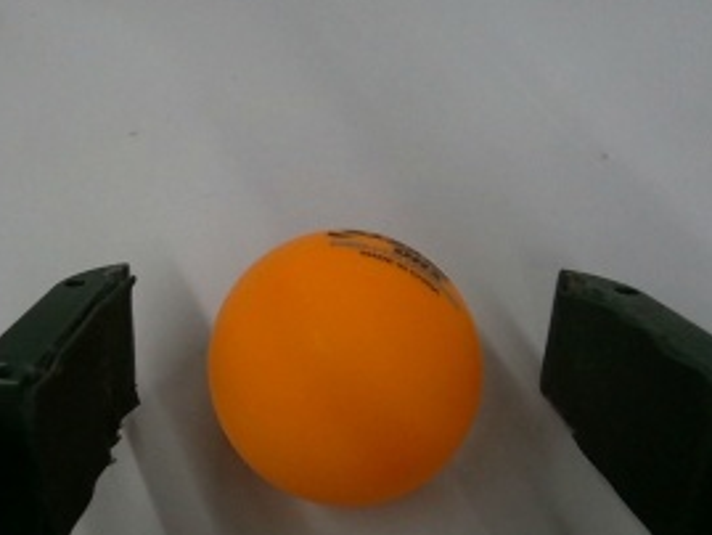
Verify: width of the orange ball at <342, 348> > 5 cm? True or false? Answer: false
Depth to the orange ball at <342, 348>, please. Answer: About 7.2 cm from the camera.
